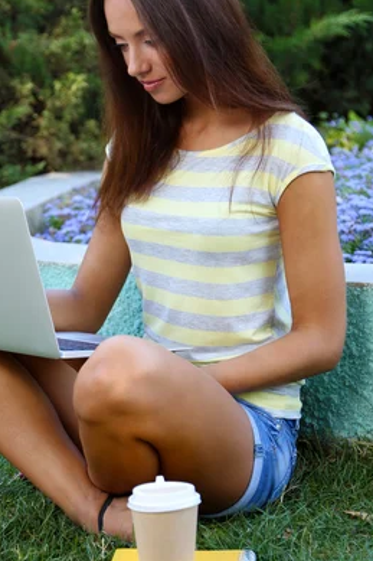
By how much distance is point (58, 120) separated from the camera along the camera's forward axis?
17.6ft

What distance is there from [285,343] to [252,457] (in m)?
0.24

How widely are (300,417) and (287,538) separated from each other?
42 centimetres

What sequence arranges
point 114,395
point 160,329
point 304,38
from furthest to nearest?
point 304,38 > point 160,329 > point 114,395

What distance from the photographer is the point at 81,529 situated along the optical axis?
2567 mm

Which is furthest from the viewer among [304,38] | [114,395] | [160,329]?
[304,38]

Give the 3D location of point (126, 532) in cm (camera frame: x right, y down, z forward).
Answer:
(-12, 51, 248)

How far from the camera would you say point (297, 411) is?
2.69 meters

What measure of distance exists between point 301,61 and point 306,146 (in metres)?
2.73

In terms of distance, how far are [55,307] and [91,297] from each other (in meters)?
0.09

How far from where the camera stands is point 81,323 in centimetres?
290

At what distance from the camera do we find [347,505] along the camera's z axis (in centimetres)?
270

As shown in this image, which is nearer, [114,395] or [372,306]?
[114,395]

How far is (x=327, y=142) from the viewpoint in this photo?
5072 mm

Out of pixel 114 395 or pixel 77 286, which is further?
pixel 77 286

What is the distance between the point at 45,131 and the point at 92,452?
120 inches

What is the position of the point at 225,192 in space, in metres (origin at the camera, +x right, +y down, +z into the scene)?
(0.08, -0.19, 2.60)

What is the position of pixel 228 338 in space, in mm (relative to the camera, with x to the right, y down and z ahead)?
(89, 122, 2619)

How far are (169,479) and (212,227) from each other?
0.53 metres

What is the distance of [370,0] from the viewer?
17.1ft

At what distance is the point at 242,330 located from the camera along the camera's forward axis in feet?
8.54

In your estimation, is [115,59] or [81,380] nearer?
[81,380]

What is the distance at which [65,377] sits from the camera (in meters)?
2.78
